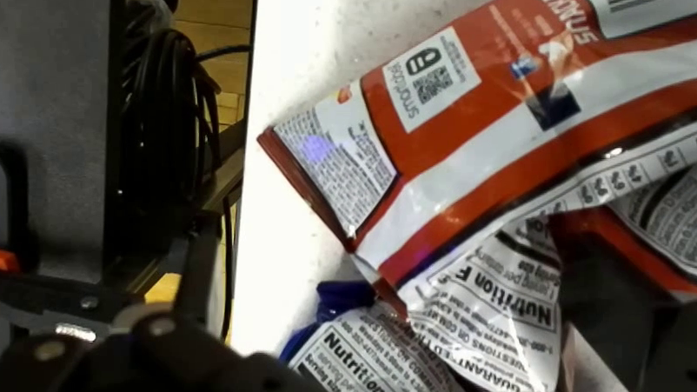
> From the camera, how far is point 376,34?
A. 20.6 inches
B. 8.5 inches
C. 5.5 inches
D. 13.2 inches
B
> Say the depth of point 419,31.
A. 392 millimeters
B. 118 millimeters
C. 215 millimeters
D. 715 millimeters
C
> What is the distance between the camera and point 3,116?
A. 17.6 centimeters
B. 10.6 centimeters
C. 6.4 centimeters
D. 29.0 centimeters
D
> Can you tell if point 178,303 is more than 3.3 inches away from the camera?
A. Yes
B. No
A
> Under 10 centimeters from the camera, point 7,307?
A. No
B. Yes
A
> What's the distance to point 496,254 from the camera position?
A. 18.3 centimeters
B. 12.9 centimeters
A
